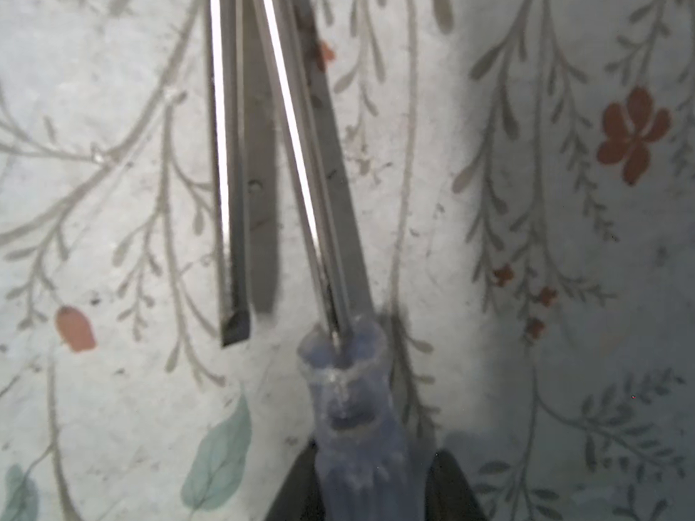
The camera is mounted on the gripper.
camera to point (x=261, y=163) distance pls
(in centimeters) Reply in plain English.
The distance from the camera to point (x=261, y=163) is 7.7 centimetres.

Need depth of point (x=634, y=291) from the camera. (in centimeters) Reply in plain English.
From the lens, point (x=634, y=291) is about 9.2 centimetres away.

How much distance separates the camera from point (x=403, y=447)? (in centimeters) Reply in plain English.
Seen from the camera, point (x=403, y=447) lies at a depth of 9.4 centimetres.

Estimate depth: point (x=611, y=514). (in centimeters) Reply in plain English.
The picture puts point (x=611, y=514) at a depth of 11.4 centimetres.

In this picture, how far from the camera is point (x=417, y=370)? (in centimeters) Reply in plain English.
Point (x=417, y=370) has a depth from the camera of 9.4 centimetres.

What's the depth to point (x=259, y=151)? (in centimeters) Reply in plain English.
The z-distance from the camera to point (x=259, y=151) is 7.6 centimetres.

